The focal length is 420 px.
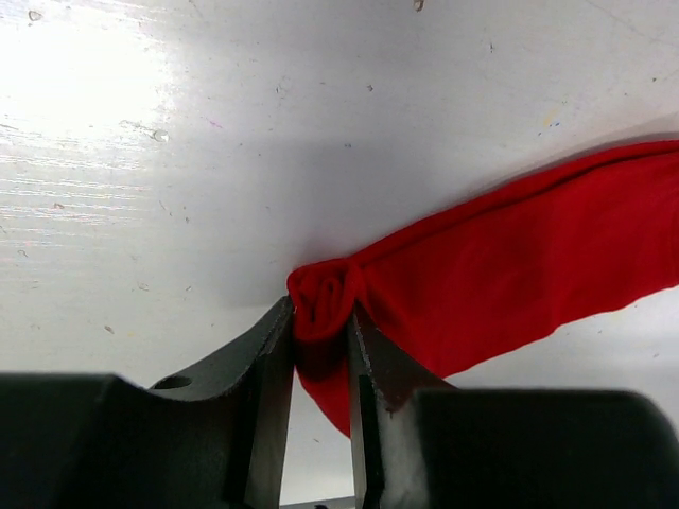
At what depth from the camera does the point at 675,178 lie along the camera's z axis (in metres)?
0.15

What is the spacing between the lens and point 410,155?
12.9cm

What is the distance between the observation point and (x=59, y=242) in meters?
0.12

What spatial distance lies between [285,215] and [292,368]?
54 millimetres

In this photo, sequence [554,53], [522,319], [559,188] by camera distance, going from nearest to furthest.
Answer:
[554,53] < [559,188] < [522,319]

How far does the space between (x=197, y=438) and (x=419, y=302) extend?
0.12 metres

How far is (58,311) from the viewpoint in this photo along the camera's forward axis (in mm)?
140

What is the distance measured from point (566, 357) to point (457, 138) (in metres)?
0.16

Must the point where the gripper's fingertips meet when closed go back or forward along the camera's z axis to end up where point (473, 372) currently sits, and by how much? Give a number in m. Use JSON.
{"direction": "forward", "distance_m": 0.064}

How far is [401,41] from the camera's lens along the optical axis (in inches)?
4.26

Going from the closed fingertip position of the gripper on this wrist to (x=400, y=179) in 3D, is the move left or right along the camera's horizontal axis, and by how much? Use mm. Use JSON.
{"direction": "right", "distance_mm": 26}

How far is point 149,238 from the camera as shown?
0.425 feet

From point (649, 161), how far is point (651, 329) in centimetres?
12.2

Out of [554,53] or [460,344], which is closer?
[554,53]

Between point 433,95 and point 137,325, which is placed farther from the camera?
point 137,325

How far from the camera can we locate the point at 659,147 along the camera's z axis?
0.471 feet

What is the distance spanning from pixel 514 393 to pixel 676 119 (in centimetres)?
15.8

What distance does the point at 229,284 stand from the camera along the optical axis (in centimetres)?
14.7

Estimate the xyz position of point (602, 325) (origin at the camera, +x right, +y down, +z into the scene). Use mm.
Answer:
(135, 35, 209)

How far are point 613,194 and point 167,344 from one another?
0.578 feet

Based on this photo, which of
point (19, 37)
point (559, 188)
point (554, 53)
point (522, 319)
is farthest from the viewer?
point (522, 319)

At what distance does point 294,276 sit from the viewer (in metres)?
0.15

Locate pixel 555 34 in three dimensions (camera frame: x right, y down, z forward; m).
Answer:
(0.061, -0.062, 0.115)

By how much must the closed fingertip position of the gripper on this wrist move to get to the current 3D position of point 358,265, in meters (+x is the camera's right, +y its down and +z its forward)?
(0.013, -0.015, 0.001)

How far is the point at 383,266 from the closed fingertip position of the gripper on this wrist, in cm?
2.7

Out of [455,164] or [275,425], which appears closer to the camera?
[275,425]

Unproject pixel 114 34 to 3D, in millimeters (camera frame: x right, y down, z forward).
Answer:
(-52, -52, 95)
